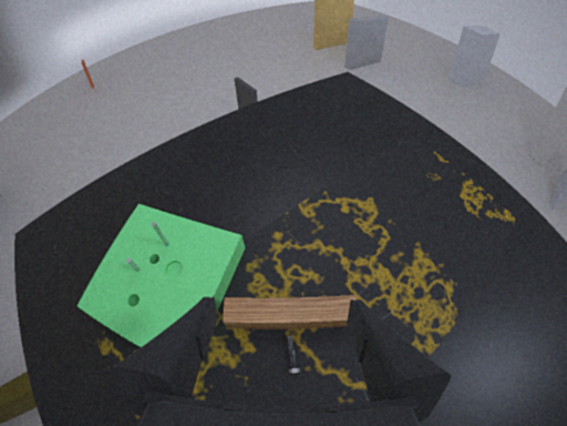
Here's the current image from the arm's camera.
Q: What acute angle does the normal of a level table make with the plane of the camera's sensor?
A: 54°.
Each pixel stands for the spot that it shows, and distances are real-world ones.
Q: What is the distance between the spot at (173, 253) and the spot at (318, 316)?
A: 0.15 m.
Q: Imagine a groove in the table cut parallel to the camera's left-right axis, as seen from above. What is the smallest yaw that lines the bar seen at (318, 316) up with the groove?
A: 1°.
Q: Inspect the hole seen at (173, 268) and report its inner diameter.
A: 0.02 m.
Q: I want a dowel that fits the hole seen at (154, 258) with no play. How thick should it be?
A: 0.01 m.
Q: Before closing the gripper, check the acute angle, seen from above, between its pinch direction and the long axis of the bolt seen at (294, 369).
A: 82°.
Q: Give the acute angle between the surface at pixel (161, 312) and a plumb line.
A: 90°.
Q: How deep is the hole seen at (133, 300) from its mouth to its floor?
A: 0.01 m.
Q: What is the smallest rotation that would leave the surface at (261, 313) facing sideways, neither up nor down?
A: 90°.
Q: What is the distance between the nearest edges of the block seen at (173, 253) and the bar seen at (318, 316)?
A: 0.01 m.
